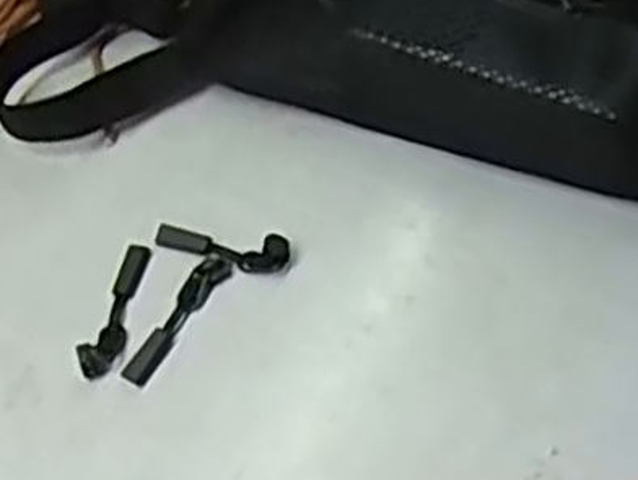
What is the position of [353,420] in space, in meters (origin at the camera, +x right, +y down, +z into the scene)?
(0.013, 0.067, 0.404)

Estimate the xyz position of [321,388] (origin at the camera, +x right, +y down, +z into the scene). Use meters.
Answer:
(0.001, 0.056, 0.413)

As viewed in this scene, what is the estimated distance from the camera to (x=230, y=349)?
16.74 inches

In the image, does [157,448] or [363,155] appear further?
[363,155]

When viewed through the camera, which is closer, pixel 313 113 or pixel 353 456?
pixel 353 456

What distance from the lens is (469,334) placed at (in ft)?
1.382

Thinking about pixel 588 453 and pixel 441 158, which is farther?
pixel 441 158

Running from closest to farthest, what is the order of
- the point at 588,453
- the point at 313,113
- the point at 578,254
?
the point at 588,453, the point at 578,254, the point at 313,113

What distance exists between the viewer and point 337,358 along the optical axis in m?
0.420

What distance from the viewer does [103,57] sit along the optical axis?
52.4 centimetres

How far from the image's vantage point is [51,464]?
0.404 m

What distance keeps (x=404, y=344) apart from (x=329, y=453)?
53 millimetres

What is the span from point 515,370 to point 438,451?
0.148 feet

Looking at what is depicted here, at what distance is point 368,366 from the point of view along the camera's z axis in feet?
1.368

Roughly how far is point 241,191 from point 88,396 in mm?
108

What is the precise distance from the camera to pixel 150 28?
519mm

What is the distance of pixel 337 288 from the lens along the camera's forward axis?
1.431ft

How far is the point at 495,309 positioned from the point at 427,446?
0.214 ft

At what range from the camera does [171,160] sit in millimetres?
477

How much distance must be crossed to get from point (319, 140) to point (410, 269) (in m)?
0.079

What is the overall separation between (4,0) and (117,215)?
141 millimetres

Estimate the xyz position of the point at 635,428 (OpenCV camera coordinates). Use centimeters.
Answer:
(11.5, 6.8, 39.3)

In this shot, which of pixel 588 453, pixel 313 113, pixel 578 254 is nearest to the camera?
pixel 588 453
